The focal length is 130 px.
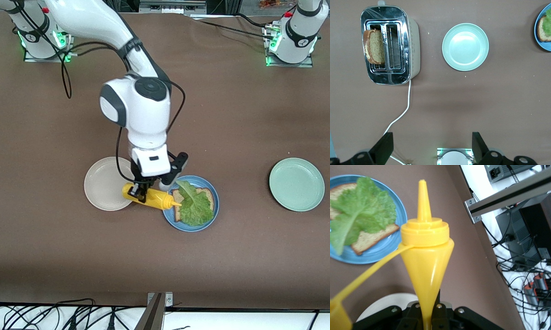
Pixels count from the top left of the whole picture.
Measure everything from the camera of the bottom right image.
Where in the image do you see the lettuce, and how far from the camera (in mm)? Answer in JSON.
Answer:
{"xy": [364, 213], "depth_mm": 275}

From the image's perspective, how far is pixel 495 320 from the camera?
497 millimetres

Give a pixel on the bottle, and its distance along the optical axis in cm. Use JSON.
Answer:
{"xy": [426, 251], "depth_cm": 9.6}

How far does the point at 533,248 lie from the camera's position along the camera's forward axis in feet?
1.667

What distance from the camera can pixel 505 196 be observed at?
0.308 m

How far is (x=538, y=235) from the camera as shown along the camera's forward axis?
482 mm

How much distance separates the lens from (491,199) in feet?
1.135

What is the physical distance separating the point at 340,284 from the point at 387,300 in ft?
0.359

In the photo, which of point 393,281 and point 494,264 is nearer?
point 393,281

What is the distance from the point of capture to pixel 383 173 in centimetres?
33.7

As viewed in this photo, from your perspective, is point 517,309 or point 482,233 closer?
point 482,233

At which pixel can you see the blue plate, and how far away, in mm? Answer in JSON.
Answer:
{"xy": [401, 220], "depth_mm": 335}

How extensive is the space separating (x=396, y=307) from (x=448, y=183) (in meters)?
0.400

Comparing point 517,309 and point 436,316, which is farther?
point 517,309

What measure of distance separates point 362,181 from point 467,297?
427mm

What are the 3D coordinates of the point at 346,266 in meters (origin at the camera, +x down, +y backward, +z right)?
(0.043, -0.302, -0.217)

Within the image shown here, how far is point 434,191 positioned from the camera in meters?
0.397

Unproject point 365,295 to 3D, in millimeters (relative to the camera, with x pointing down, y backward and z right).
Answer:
(114, -315, -180)

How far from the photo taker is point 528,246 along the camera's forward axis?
493 mm

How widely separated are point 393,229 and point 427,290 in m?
0.256
